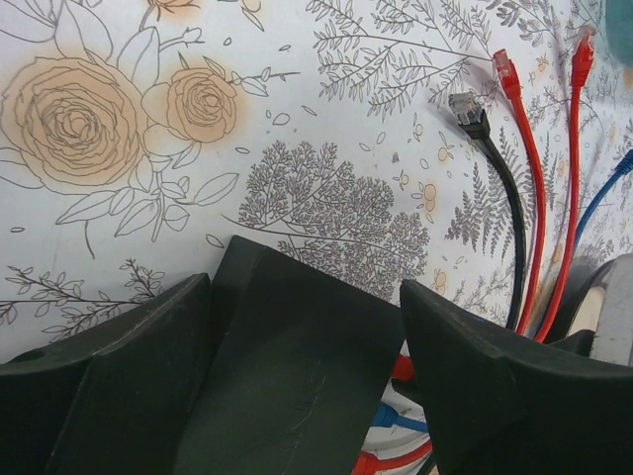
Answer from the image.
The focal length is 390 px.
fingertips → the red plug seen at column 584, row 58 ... 30.4cm
